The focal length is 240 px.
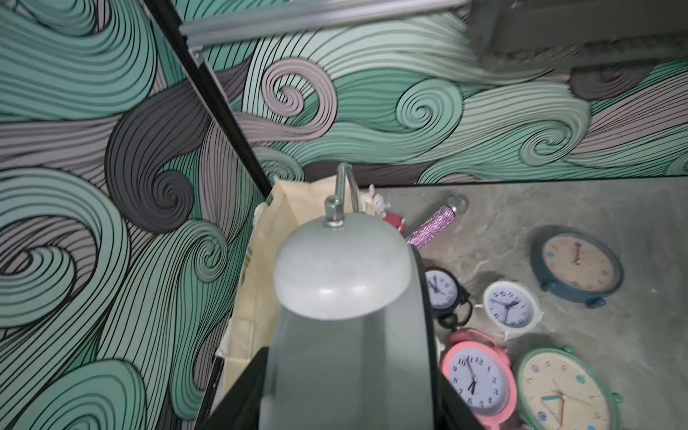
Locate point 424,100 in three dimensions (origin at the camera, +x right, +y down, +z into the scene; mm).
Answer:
(176, -232, 499)

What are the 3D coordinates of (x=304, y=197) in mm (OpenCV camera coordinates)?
(-56, -33, 381)

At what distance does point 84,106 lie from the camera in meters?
0.316

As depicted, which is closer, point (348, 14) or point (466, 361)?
point (348, 14)

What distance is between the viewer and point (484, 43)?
0.305 metres

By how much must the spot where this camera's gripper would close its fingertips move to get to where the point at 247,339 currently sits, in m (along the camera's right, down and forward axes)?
(-0.103, 0.074, 0.172)

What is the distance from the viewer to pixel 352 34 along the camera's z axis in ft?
1.377

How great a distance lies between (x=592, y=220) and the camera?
517mm

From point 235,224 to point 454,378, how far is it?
554 millimetres

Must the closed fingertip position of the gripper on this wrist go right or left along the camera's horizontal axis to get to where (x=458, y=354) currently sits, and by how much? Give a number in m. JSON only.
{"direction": "right", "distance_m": 0.200}

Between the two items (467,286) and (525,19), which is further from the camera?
(467,286)

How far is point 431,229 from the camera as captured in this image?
21.20 inches

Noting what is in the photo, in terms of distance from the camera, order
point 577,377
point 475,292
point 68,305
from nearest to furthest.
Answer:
point 68,305 → point 577,377 → point 475,292

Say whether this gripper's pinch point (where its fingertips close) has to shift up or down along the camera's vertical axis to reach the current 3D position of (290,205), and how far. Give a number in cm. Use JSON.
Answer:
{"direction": "up", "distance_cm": 7.2}

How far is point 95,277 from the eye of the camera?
324mm

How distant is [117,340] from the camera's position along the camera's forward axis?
0.350 meters

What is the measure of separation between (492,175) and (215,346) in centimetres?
77.6

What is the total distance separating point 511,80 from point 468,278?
0.367m

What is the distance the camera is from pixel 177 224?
0.449 metres

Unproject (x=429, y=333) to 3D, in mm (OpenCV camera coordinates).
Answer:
(28, 33, 74)

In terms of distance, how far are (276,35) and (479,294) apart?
59.5cm

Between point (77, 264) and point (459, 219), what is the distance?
677 mm

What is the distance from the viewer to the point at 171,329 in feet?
1.430

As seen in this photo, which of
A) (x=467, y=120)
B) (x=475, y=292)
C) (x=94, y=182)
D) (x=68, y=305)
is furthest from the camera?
(x=467, y=120)

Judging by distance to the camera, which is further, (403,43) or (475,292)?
(475,292)

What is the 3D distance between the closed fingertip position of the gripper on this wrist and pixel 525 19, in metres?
0.352

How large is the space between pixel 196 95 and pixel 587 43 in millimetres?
612
